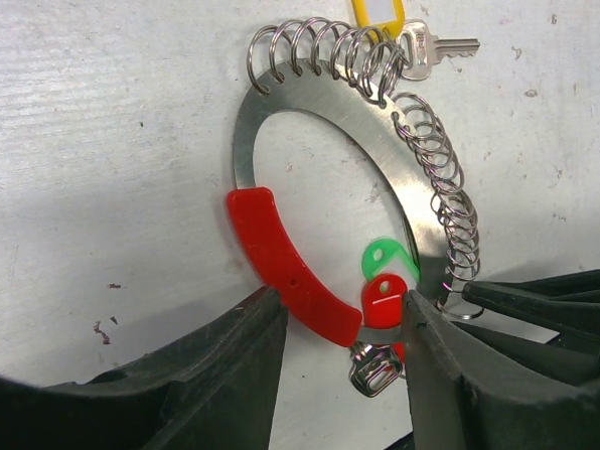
Is the lateral offset of the silver key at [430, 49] from the gripper's approach axis at most 0.79 inches? Write 1 for yes and 0 for no.
=> 0
After a forward step of 7 inches, would the gripper's fingertips sit short of the silver key? Write 1 for yes and 0 for no.
=> 0
Is the gap between the gripper fingertips and the yellow tag larger than 9 inches, measured in a straight line? Write 1 for yes and 0 for no.
=> 0
